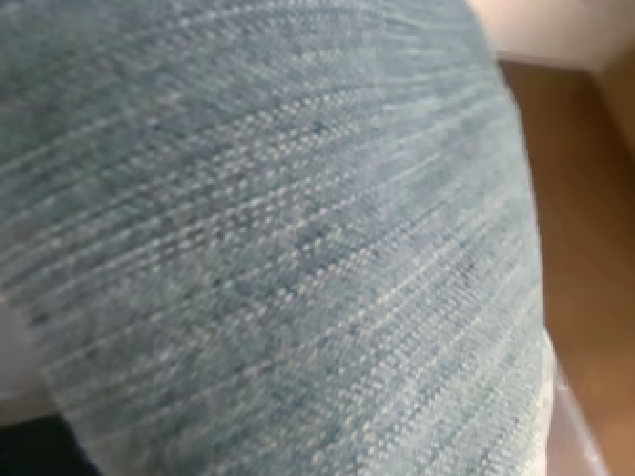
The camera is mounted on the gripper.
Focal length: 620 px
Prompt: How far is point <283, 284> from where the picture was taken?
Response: 2.5 inches

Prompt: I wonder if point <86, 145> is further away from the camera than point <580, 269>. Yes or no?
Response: no

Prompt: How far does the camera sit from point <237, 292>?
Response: 2.5 inches

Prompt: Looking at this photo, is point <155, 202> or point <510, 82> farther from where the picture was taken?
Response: point <510, 82>

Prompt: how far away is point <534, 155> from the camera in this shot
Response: 30.4 inches

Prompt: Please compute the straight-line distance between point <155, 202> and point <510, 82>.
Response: 32.7 inches

